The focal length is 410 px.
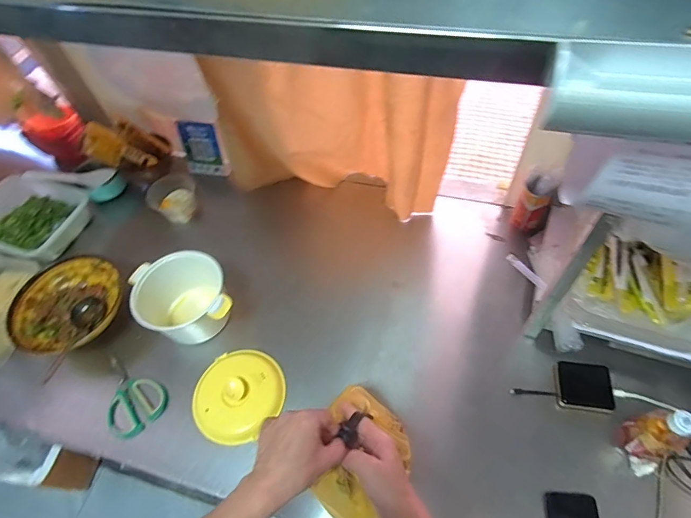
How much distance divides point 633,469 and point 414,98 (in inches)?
28.11

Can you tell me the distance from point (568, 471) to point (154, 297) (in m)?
0.855

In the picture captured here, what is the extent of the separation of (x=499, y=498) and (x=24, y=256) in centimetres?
117.3

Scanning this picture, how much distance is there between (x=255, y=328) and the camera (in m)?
0.904

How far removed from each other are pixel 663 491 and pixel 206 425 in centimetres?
76.8

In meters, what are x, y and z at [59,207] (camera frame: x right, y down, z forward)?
(-0.759, -0.139, 1.116)

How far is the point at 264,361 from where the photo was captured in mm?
808

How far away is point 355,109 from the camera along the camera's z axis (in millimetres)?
869

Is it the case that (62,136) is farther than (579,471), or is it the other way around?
(62,136)

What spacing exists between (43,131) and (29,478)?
1051 millimetres

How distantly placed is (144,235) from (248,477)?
77.7cm

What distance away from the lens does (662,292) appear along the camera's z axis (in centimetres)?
70.4

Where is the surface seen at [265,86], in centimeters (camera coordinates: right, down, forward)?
(-15.1, -32.6, 78.5)

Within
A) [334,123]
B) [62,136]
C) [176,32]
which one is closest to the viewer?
[176,32]

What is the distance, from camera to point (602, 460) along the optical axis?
2.276 ft

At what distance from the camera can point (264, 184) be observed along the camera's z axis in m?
1.126

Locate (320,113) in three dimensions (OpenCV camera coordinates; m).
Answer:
(-0.052, -0.299, 0.850)

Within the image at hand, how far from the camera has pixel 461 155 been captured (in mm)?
1148

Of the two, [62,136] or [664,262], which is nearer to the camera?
[664,262]

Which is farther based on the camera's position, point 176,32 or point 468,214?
point 468,214

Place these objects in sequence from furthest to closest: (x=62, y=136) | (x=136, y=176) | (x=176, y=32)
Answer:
(x=62, y=136) > (x=136, y=176) > (x=176, y=32)

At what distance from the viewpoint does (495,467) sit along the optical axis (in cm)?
80.0

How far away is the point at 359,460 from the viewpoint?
50.9cm
